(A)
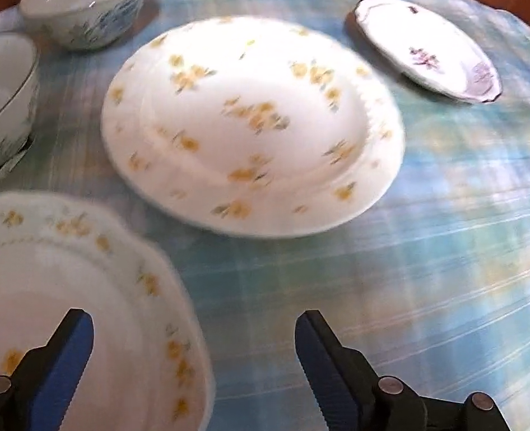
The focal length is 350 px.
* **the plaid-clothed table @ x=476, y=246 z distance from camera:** 8.9 in
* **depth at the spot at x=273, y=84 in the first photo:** 10.1 in
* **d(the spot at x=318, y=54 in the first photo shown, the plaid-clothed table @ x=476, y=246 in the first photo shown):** 7.5 in
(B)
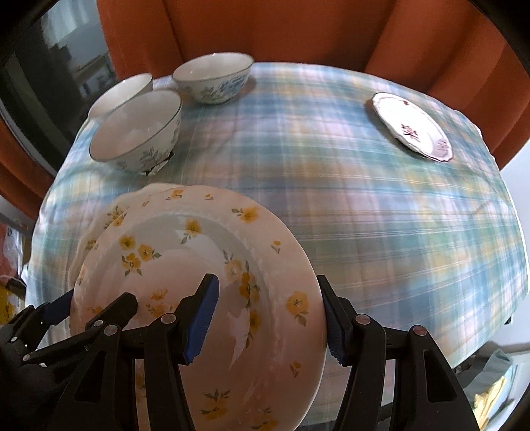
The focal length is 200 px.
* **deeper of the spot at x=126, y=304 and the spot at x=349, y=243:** The spot at x=349, y=243
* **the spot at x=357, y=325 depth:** 2.7 in
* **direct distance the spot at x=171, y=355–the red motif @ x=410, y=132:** 16.5 in
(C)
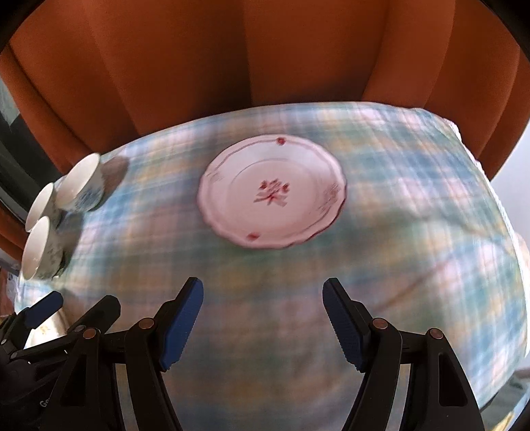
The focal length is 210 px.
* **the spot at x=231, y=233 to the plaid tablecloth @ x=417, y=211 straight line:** 9.5 in
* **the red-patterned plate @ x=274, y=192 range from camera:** 10.3 in
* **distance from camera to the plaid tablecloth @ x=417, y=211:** 9.0 in
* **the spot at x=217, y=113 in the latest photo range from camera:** 15.2 in
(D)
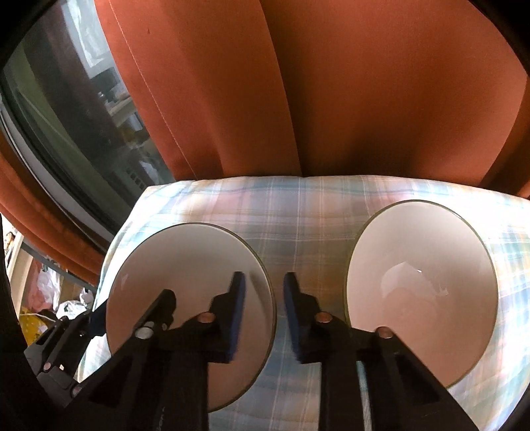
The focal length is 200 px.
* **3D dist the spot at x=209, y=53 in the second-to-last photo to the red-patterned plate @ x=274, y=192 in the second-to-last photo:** 10.6 in
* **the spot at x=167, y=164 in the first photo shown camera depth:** 7.2 in
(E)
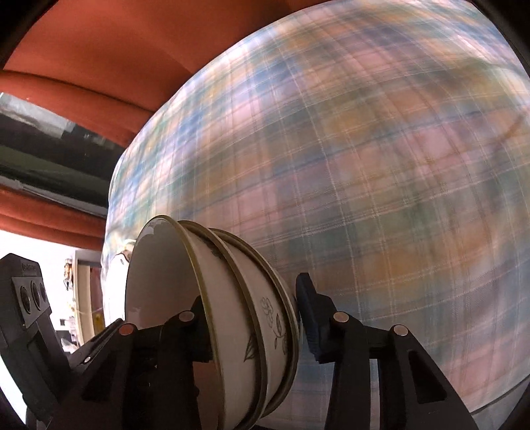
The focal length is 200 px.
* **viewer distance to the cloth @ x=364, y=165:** 5.4 in
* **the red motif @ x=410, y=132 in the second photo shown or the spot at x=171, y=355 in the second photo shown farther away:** The red motif @ x=410, y=132 in the second photo shown
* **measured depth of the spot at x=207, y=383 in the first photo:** 5.0 in
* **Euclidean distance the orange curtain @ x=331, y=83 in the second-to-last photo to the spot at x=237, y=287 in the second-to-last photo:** 6.5 in
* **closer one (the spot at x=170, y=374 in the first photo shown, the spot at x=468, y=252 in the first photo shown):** The spot at x=170, y=374 in the first photo shown
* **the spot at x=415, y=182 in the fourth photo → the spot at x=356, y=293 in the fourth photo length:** 7.1 in
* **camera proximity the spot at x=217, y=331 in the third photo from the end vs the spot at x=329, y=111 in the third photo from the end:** The spot at x=217, y=331 in the third photo from the end
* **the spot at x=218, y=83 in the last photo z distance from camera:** 11.1 in
